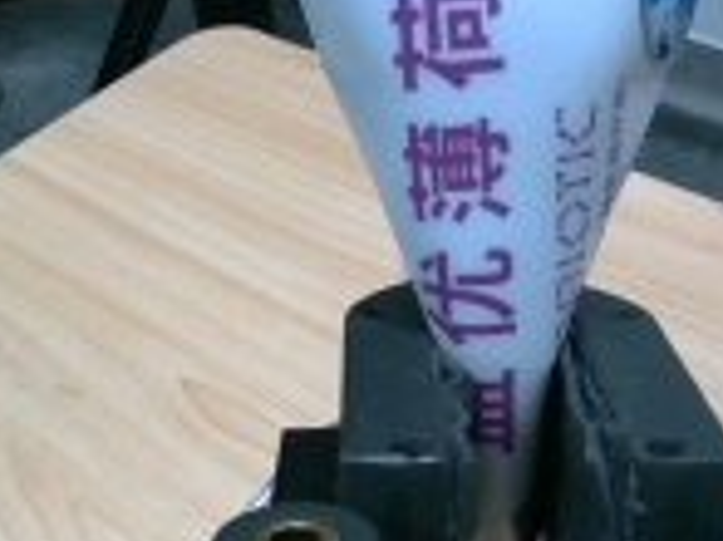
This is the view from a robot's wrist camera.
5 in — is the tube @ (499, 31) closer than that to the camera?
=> Yes
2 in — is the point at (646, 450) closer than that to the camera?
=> No
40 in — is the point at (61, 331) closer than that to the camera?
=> Yes
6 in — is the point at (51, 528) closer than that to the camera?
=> No
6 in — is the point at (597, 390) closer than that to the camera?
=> Yes
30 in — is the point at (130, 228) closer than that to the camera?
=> Yes
